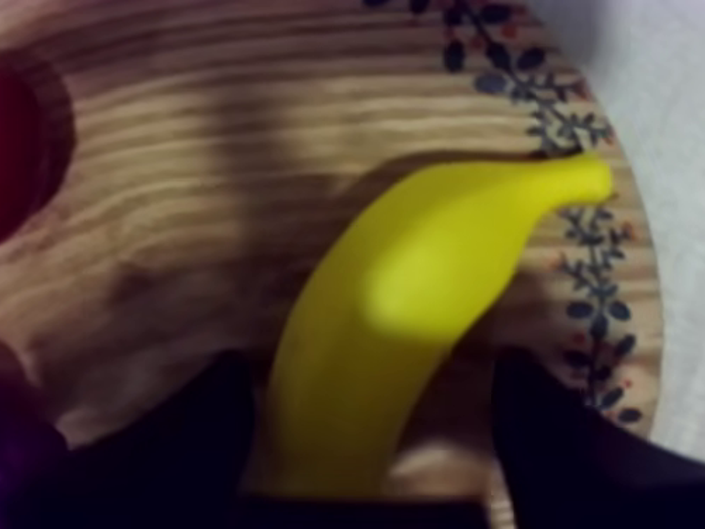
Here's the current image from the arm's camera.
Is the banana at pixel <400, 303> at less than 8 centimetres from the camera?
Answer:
no
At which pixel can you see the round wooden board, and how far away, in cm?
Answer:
<187, 154>, 12.5 centimetres
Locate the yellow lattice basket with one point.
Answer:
no yellow lattice basket in this image
